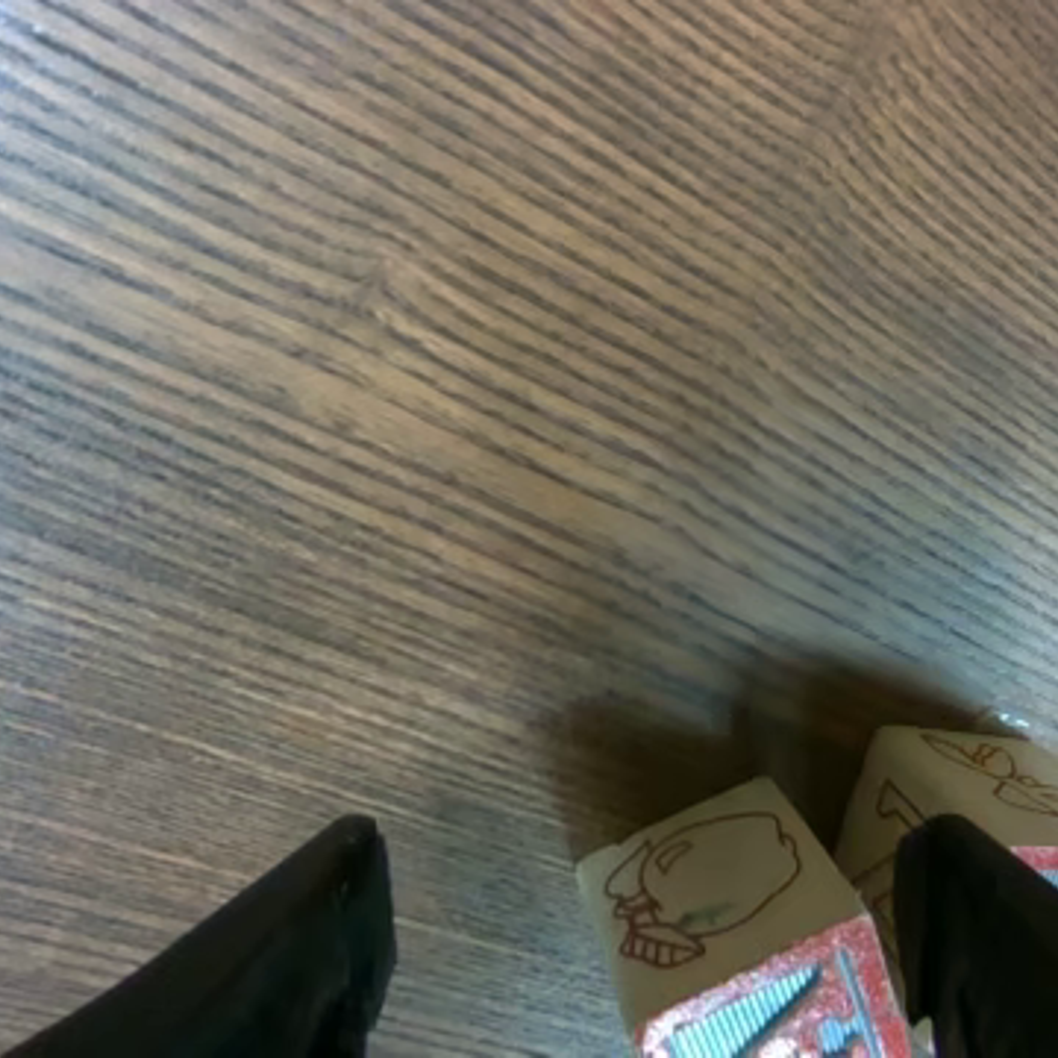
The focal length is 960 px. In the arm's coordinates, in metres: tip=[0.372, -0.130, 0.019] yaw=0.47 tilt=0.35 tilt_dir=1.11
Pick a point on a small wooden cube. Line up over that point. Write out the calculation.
Small wooden cube: at (733, 924)
Spot straight below the gripper: (586, 731)
Error right in the image ≈ 0.012 m
Error up in the image ≈ -0.014 m
Image right, in the arm's axes = (cos(yaw), sin(yaw)) = (cos(0.47), sin(0.47)) = (0.892, 0.453)
Image up, in the arm's axes = (-sin(yaw), cos(yaw)) = (-0.453, 0.892)
Move = error right · image right + error up · image up = 0.012 · (0.892, 0.453) + (-0.014) · (-0.453, 0.892) = (0.017, -0.007) m
Goal = tip + move = (0.372, -0.130) + (0.017, -0.007) = (0.389, -0.137) m
Length of the move = √(0.017² + (-0.007)²) = 0.018 m
Lined up before moving (within 0.02 m)? 0.018 < 0.02, so yes
